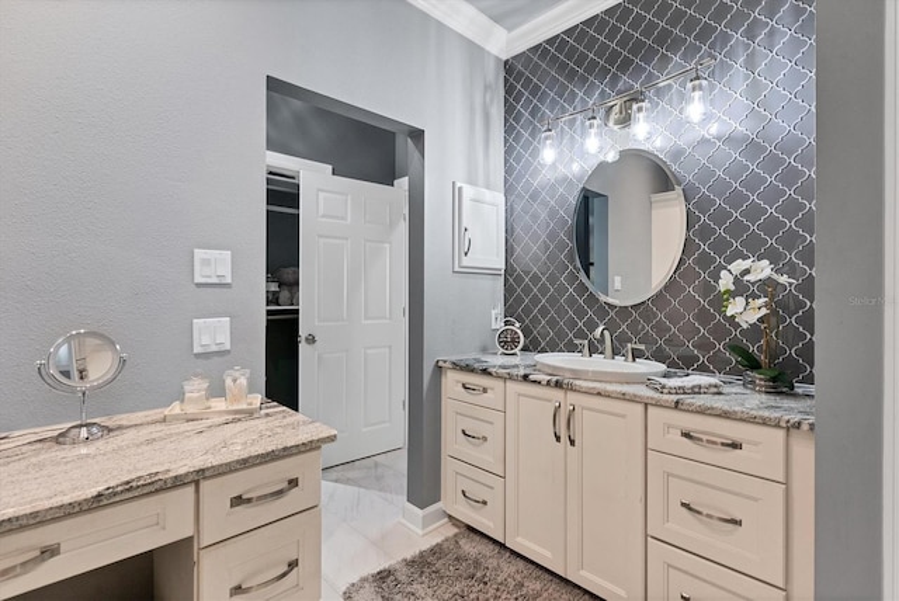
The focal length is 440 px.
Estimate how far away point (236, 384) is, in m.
1.482
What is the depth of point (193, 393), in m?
1.432
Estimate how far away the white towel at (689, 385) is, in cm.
161.1
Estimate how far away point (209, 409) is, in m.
1.417
